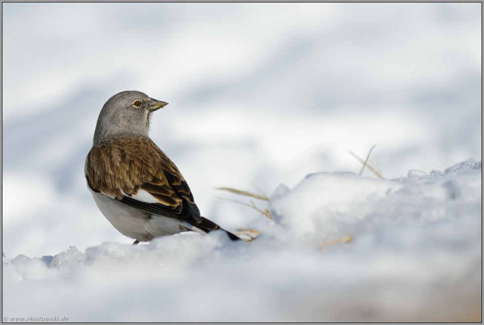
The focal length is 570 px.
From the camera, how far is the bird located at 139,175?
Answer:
0.476 m
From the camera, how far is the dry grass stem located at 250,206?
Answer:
0.451 m
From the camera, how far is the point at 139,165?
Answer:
0.484 m
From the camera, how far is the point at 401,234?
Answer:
0.298 m
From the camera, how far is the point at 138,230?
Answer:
0.472 m
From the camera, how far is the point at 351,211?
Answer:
0.344 m
